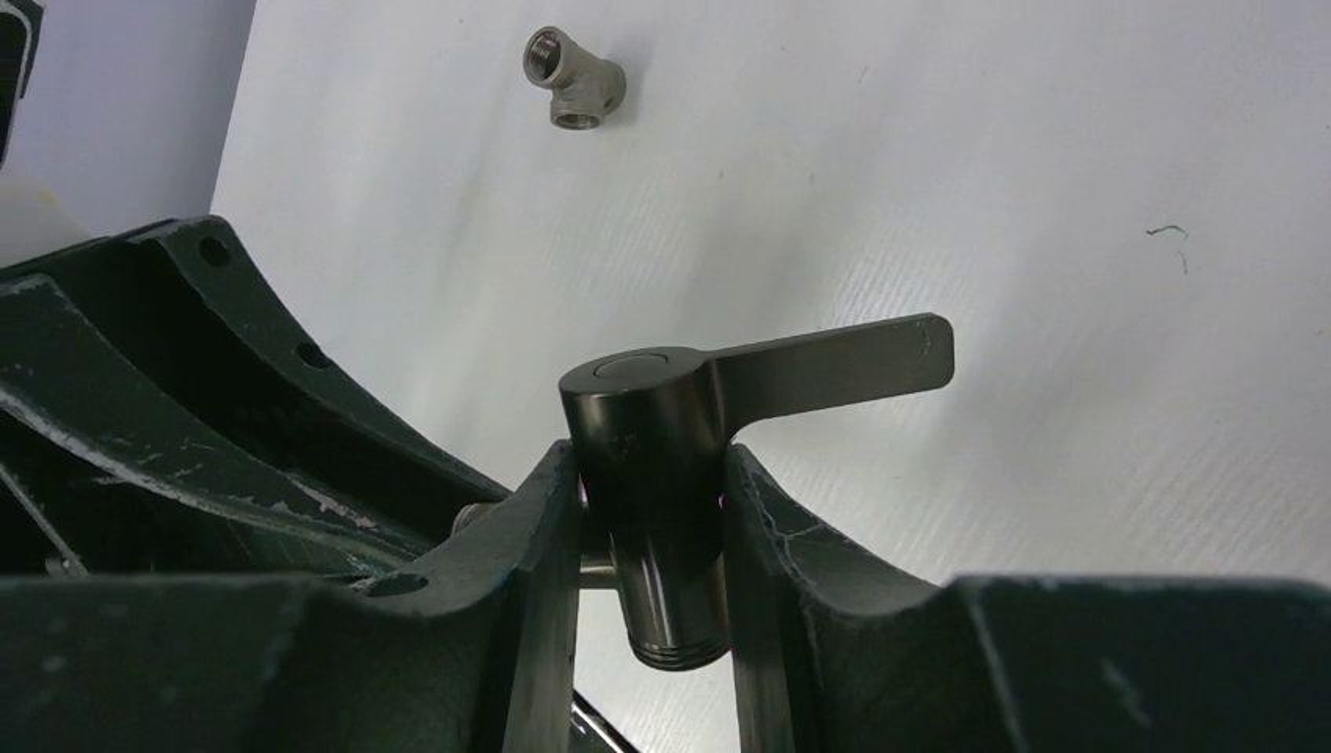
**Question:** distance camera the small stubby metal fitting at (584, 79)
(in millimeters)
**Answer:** 305 millimeters.

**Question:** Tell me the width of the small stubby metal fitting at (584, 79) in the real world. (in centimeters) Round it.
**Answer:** 3 centimeters.

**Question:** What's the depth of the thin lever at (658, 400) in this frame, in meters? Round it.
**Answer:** 0.12 meters.

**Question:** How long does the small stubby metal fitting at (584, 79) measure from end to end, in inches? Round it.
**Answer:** 2 inches.

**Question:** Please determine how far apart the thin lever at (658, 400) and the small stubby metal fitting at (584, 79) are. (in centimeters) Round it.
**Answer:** 23 centimeters.

